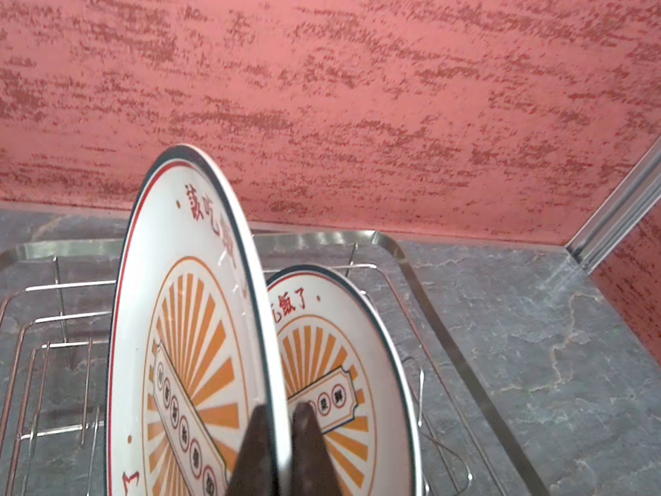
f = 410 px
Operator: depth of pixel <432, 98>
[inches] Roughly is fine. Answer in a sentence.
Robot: The camera is 18 in from pixel <432, 98>.
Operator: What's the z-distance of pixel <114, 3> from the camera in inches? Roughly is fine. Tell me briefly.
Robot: Approximately 12 in.
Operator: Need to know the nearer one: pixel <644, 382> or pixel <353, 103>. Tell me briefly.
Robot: Pixel <353, 103>, it seems.
